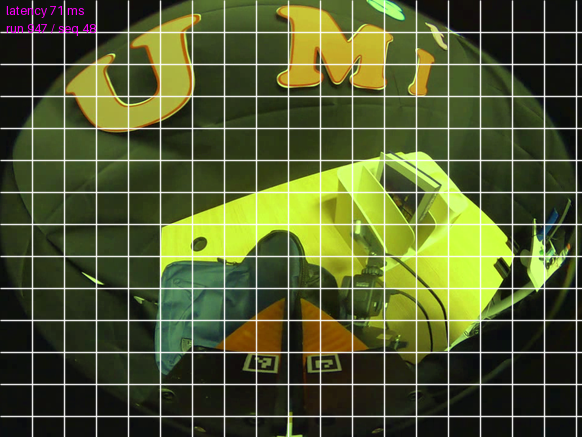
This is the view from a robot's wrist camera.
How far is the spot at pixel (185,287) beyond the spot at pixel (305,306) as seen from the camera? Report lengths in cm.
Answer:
It's 21.5 centimeters deeper.
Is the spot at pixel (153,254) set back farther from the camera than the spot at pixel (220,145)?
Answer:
Yes
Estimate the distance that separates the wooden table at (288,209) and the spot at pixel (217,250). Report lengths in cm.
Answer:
Best guess: 27.2 centimeters.
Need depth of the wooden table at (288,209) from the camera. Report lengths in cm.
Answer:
63.6 centimeters.
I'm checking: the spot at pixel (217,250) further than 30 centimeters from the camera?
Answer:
Yes
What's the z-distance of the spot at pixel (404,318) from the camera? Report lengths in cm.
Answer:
I'd estimate 35.3 centimeters.
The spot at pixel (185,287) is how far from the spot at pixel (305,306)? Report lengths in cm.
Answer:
I'd say 33.1 centimeters.
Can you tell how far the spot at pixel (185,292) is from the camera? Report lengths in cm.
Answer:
Looks like 33.4 centimeters.
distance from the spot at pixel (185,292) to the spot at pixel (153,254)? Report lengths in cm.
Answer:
About 43.4 centimeters, straight-line.
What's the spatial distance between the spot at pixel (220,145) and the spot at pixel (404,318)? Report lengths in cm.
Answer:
Approximately 69.3 centimeters.
